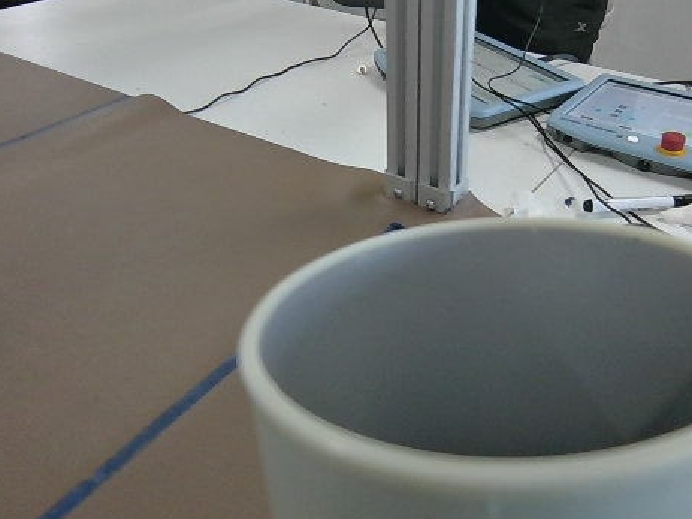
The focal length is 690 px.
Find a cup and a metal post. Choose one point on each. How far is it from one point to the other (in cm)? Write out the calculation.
Cup: at (525, 394), depth ≈ 12.4 cm
Metal post: at (432, 18), depth ≈ 49.1 cm
Gap in the image plane ≈ 17.0 cm
Depth gap = 49.1 - 12.4 = 36.7 cm
Total distance = √(gap in the image plane² + depth gap²) = √(17.0² + 36.7²) = 40.4 cm
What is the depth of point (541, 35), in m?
1.422
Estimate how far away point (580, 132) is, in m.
0.902
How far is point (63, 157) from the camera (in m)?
0.651
